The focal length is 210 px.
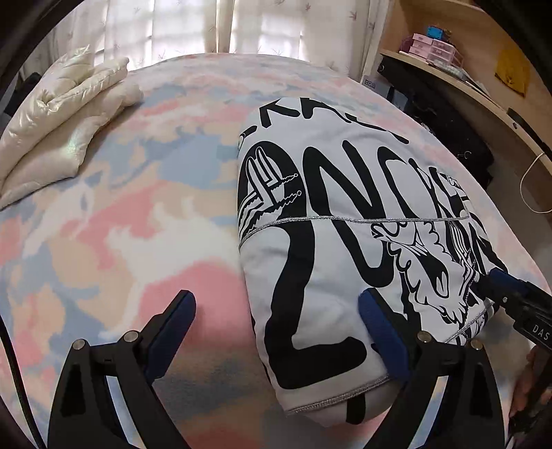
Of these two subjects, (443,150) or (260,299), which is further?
(443,150)

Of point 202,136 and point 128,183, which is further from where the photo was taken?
point 202,136

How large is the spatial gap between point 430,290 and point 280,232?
115 millimetres

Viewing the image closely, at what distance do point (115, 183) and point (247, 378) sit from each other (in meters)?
0.24

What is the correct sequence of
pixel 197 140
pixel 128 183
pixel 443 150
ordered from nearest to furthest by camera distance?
pixel 128 183 → pixel 197 140 → pixel 443 150

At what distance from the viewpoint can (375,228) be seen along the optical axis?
0.14m

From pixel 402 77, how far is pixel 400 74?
0.02m

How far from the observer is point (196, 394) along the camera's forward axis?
0.311 feet

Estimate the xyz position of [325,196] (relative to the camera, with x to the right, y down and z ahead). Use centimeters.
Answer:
(3.6, -2.7, 14.5)

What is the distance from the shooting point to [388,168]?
0.579 feet

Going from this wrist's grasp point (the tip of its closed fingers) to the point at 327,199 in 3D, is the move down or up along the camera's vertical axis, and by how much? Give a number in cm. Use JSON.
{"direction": "up", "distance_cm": 5.9}

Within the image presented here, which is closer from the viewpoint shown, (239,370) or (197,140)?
(239,370)

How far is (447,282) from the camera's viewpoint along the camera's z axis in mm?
125

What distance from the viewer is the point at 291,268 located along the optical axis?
0.11 metres

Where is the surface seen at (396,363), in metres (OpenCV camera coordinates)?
(0.047, 0.050, 0.062)

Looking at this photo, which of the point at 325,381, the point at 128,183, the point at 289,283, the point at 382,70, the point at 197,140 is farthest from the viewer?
the point at 382,70

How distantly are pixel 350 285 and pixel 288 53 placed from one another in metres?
1.29

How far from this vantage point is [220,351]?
116 mm

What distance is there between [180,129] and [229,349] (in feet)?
0.96

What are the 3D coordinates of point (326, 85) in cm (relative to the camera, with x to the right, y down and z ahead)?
(15.5, -44.6, 50.8)

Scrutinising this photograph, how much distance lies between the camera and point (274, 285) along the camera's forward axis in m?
0.11

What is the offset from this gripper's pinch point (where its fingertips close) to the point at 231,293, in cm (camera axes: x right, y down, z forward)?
(-3.0, 0.6, 1.2)

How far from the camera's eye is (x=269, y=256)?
0.12 meters

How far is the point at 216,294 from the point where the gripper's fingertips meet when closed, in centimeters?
4.2

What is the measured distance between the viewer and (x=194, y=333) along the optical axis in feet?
0.39

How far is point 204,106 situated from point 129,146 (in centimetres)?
16.0

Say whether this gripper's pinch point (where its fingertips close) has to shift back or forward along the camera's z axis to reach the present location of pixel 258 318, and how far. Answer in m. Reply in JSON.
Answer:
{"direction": "back", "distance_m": 0.027}
